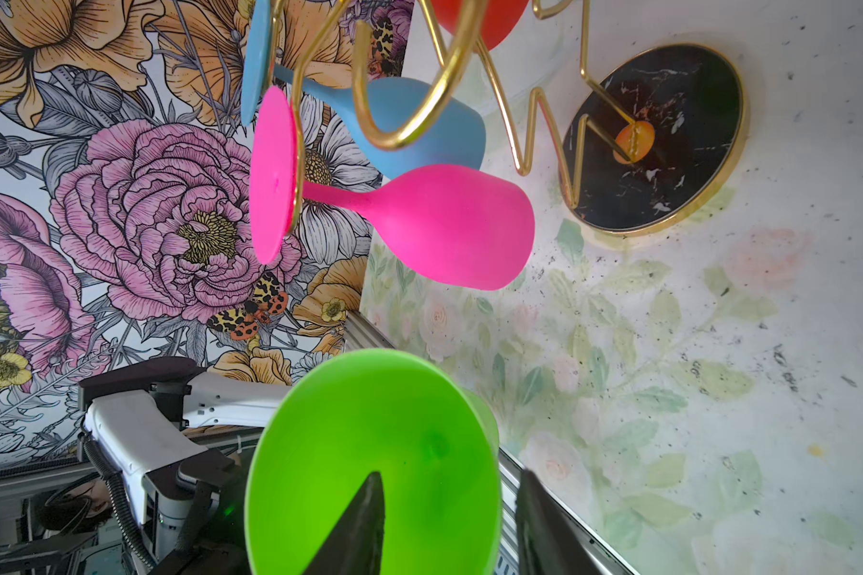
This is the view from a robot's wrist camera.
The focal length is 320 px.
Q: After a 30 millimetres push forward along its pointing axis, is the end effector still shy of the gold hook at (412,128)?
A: Nope
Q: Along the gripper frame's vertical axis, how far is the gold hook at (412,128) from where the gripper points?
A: Up by 88 millimetres
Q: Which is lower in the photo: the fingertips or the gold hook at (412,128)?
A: The fingertips
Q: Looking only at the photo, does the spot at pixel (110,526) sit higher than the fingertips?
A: Nope
